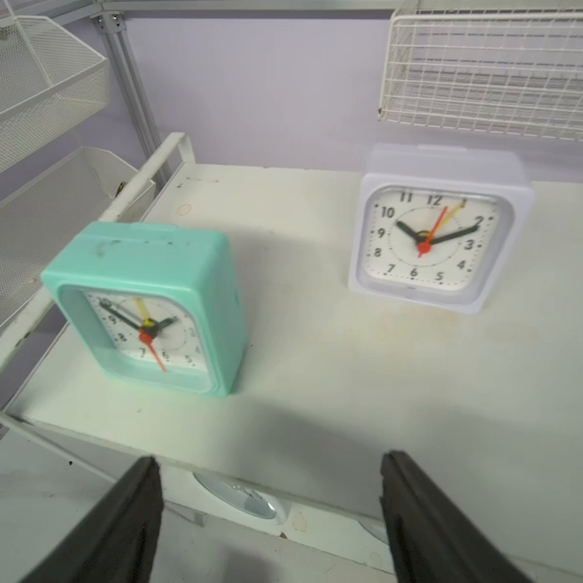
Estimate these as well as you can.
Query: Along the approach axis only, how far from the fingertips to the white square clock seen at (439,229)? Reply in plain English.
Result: Estimated 7.0 centimetres.
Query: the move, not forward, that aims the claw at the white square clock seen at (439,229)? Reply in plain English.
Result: 7.0 centimetres right and 4.6 centimetres up.
